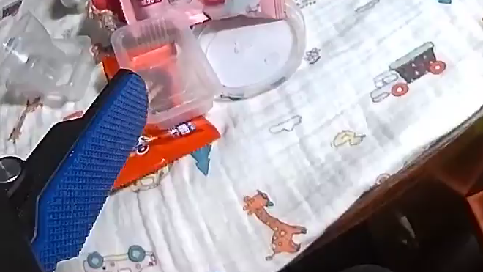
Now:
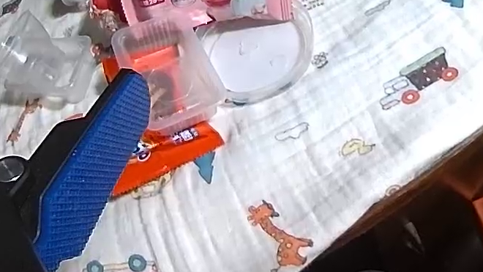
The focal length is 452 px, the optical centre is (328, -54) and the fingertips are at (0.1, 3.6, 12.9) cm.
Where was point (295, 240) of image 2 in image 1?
[289, 227]
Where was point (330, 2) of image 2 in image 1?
[322, 1]
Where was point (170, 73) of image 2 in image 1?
[168, 71]
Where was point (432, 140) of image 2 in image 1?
[420, 130]
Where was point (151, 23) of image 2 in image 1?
[149, 22]
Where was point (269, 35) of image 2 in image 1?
[263, 33]
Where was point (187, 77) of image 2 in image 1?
[184, 74]
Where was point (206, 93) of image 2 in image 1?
[202, 89]
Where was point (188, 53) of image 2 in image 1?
[185, 51]
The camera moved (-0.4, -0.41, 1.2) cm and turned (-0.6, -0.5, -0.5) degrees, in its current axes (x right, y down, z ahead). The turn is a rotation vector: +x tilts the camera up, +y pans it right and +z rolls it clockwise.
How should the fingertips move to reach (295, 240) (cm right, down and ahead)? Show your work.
In image 1: (289, 227)
Lens distortion: too large to triangulate
Depth by eye: about 21.3 cm
Right of the camera: about -1.9 cm
Down from the camera: about 16.3 cm
From the fingertips = (right, down, depth) - fingertips = (-1.9, 16.3, 21.3) - (0.1, 3.6, 12.9) = (-2.0, 12.7, 8.4) cm
Between the fingers? no
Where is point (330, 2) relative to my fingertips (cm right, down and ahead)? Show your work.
In image 1: (322, 1)
Lens distortion: small
With the camera's turn undone = (322, 1) rotated by (0.6, 0.5, 0.5) degrees = (325, -4)
Disparity in y = -4 - 2 = -6 px, too small to triangulate
Depth by eye: about 36.3 cm
Right of the camera = (x - centre x) * depth / focal length = (330 - 328) * 36.3 / 452 = 0.2 cm
Down from the camera = (y - centre y) * depth / focal length = (2 - (-54)) * 36.3 / 452 = 4.5 cm
From the fingertips = (right, down, depth) - fingertips = (0.2, 4.5, 36.3) - (0.1, 3.6, 12.9) = (0.1, 0.9, 23.4) cm
Between the fingers? no
